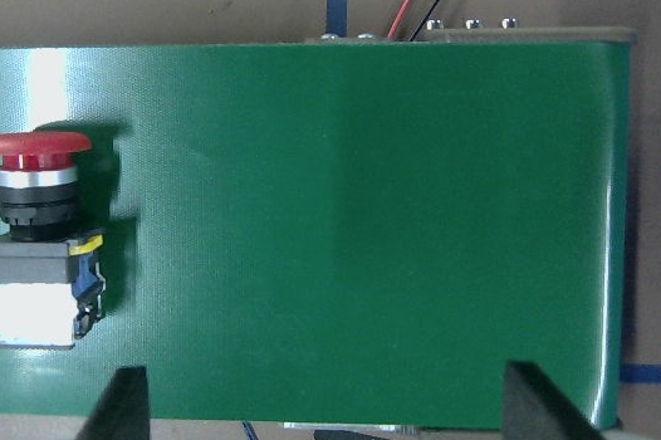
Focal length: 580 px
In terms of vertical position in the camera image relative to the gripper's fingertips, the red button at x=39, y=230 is further up.
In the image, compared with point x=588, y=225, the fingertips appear lower.
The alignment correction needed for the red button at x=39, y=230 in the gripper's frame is 4.0 in to the left and 1.1 in up.
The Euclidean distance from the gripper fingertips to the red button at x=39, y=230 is 4.8 in.
